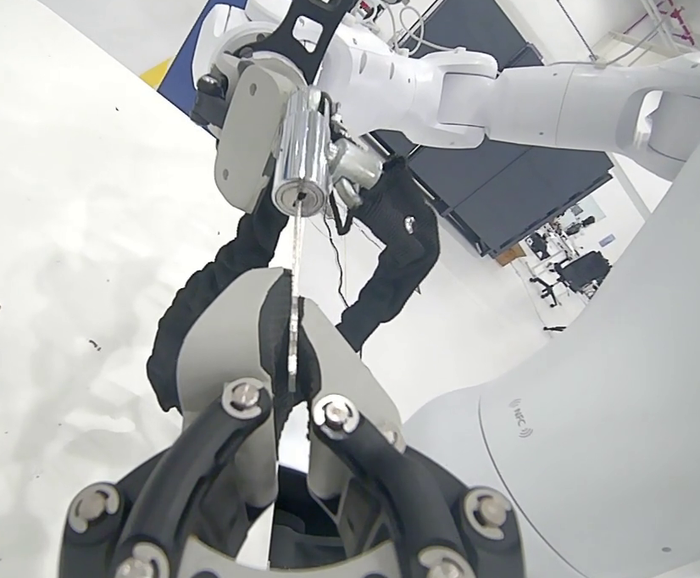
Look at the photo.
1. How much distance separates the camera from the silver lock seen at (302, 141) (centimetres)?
13.8 centimetres
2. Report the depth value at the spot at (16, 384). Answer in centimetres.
25.6 centimetres
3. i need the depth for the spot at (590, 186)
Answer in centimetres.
425.5 centimetres
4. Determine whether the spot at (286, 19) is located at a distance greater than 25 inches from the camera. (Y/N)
N
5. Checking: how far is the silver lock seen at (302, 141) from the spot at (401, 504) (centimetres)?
11.4 centimetres
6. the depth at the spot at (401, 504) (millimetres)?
70 millimetres
